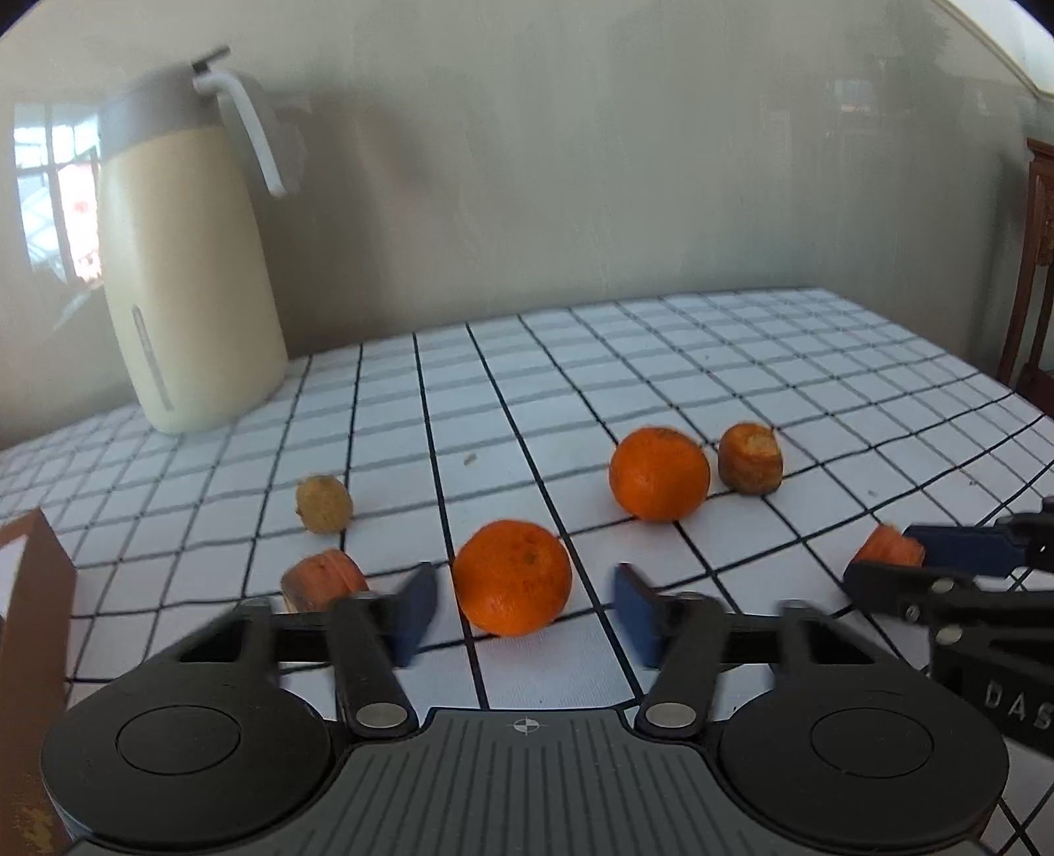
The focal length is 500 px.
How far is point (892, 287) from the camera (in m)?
0.576
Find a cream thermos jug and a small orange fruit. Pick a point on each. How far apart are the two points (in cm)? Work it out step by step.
Cream thermos jug: pixel (181, 253), depth ~ 25.1 cm
Small orange fruit: pixel (514, 569), depth ~ 15.3 cm
Offset across the image ~ 28.6 cm
Depth offset = 25.1 - 15.3 = 9.8 cm
Straight-line distance = sqrt(offset across the image**2 + depth offset**2) = sqrt(28.6**2 + 9.8**2) = 30.2 cm
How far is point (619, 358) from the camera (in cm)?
35.7
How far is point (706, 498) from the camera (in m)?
0.220
